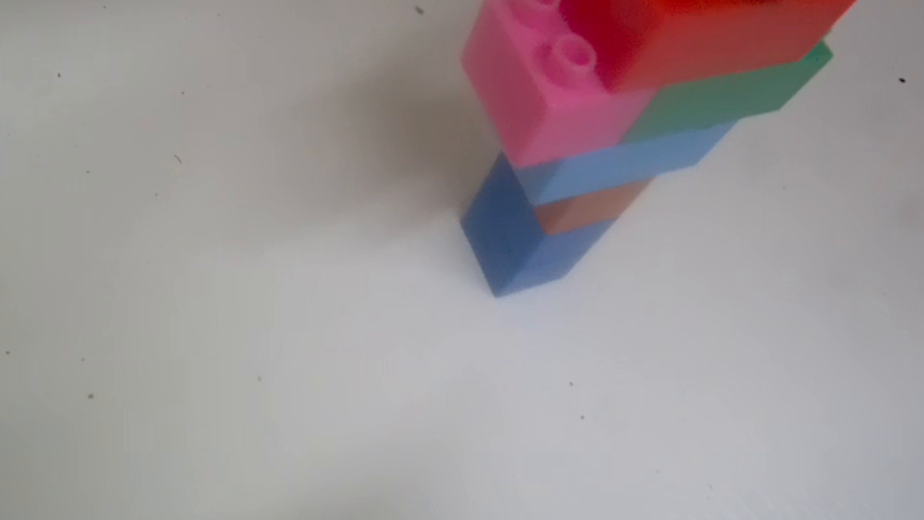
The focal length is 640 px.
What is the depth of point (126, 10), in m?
0.226
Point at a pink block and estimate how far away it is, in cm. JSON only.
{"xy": [529, 63], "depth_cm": 14.4}
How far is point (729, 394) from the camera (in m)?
0.233
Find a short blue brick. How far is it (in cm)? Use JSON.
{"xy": [524, 254], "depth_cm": 20.4}
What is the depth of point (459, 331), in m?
0.212
